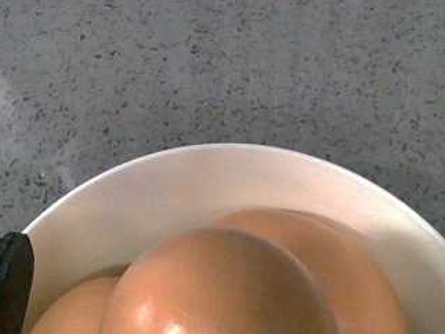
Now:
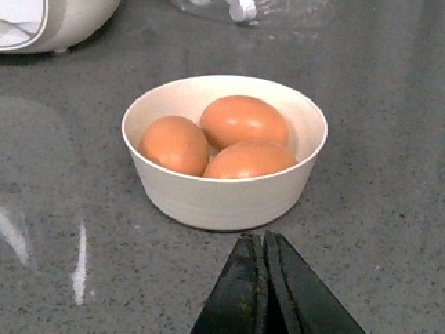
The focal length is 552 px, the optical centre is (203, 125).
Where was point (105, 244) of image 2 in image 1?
out of view
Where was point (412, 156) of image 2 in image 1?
out of view
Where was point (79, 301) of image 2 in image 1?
out of view
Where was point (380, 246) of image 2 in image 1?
out of view
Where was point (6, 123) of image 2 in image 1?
out of view
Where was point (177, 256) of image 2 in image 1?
out of view
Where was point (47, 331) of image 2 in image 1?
out of view
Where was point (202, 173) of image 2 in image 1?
out of view
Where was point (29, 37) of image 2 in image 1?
out of view
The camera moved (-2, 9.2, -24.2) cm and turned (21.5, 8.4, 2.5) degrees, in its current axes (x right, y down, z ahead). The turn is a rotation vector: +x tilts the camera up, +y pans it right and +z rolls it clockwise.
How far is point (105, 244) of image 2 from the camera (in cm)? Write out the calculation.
In image 1: out of view, so can't triangulate
Depth ≈ 30.2 cm
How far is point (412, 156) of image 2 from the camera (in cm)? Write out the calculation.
In image 1: out of view, so can't triangulate
Depth ≈ 37.5 cm
